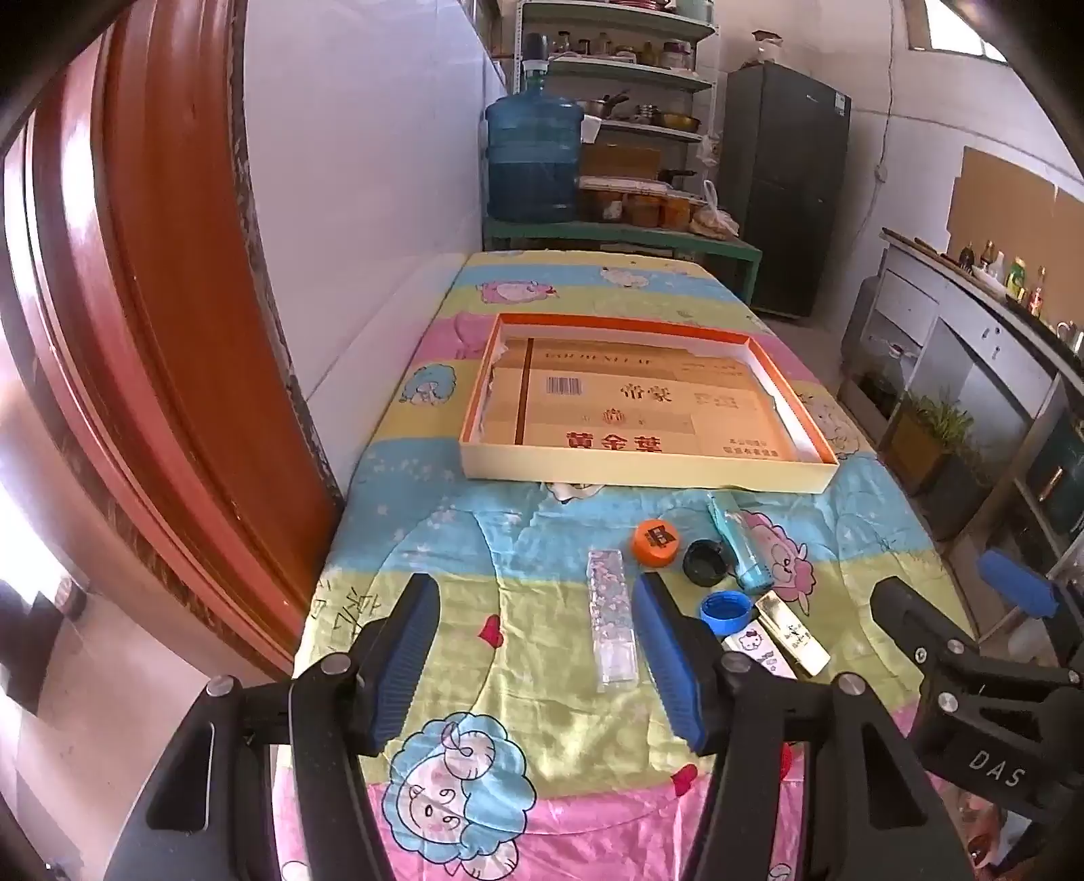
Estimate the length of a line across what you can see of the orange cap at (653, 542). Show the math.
Real size: about 3.0 cm
Endpoints: (632, 535), (677, 550)
Size in the image = sqrt((677 - 632)^2 + (550 - 535)^2) = 47 px
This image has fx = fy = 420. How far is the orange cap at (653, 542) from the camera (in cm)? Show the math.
Depth = focal length * real size / size in the image = 420 * 3.0 / 47 = 26.8 cm
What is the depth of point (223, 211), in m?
0.127
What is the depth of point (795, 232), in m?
1.601
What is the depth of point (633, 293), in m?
0.597
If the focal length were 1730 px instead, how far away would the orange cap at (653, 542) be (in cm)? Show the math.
Depth = focal length * real size / size in the image = 1730 * 3.0 / 47 = 110.4 cm
